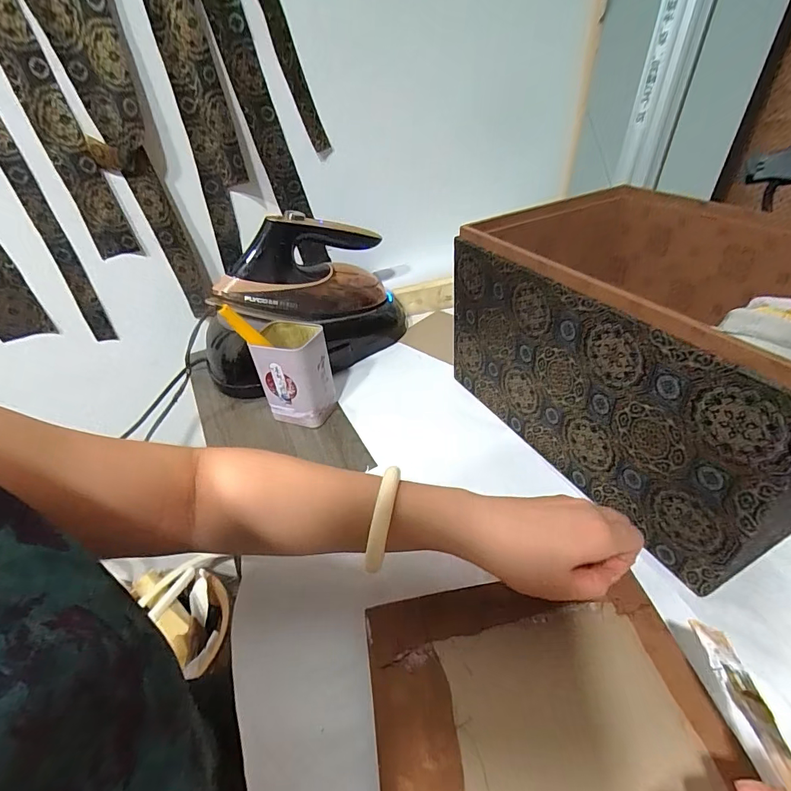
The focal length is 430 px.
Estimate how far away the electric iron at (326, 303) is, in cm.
57.4
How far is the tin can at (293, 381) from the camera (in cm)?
51.2
